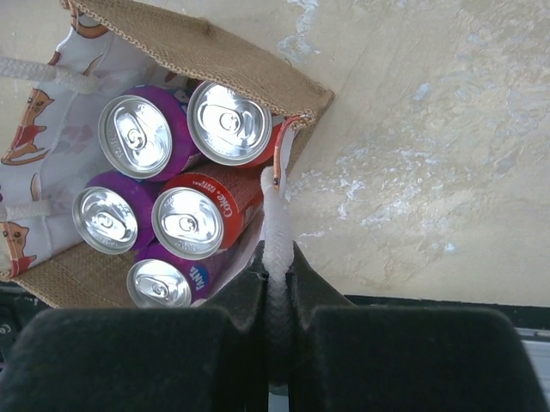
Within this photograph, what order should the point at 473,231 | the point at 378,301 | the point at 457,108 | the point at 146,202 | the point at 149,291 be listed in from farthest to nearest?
the point at 378,301
the point at 473,231
the point at 457,108
the point at 149,291
the point at 146,202

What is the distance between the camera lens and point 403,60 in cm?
27.7

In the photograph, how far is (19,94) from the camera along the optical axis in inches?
13.85

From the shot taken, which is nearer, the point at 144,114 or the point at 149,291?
the point at 144,114

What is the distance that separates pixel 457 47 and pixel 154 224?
0.271m

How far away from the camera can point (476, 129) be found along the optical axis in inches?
11.20

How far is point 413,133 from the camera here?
29.5cm

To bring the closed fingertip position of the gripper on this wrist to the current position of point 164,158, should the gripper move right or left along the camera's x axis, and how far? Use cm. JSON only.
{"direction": "left", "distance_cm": 7.3}

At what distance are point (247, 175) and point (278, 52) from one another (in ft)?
0.391

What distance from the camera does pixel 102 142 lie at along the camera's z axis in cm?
21.9

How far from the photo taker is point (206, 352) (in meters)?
0.033

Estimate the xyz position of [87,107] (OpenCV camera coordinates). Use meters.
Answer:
(-0.127, -0.067, 0.218)

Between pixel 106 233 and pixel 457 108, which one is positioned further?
pixel 457 108

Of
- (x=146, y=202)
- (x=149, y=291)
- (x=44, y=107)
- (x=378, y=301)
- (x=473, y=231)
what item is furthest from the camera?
(x=378, y=301)

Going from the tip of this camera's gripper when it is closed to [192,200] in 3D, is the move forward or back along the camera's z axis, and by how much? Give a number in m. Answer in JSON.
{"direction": "forward", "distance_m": 0.075}

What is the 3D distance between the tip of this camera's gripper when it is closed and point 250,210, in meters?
0.109

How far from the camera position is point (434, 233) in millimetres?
324

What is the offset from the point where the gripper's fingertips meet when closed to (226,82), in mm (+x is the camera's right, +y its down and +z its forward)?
(-25, -77, 13)

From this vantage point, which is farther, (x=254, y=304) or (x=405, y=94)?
(x=405, y=94)

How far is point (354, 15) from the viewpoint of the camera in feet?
0.892

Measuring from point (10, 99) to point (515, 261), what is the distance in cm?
54.0

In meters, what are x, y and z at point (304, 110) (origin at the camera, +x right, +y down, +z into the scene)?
(0.012, -0.050, 0.170)

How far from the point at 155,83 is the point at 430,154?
235 mm

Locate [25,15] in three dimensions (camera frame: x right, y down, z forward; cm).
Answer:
(-24.6, -18.7, 32.2)

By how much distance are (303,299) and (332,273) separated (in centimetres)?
28.5

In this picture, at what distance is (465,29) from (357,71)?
0.285ft

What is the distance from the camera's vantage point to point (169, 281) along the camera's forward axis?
0.829 ft
